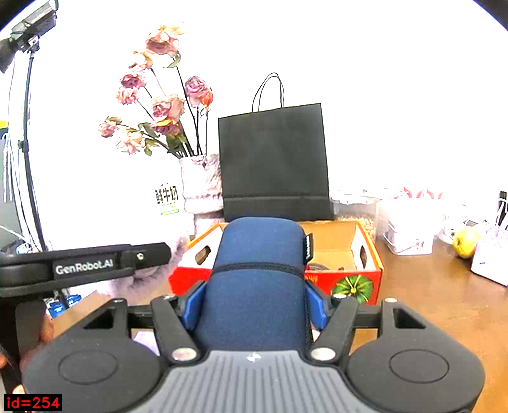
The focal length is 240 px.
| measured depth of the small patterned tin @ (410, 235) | 41.9 centimetres. |
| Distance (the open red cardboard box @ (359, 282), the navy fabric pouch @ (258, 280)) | 21.7 centimetres. |
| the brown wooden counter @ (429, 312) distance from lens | 25.8 centimetres. |
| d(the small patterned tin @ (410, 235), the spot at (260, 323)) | 45.7 centimetres. |
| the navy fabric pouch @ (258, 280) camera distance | 11.4 centimetres. |
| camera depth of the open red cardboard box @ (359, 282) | 27.9 centimetres. |
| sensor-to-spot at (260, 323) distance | 9.7 centimetres. |
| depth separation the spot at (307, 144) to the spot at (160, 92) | 18.3 centimetres. |
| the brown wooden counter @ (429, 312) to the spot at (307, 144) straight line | 38.2 centimetres. |
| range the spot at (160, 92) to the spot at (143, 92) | 7.6 centimetres. |
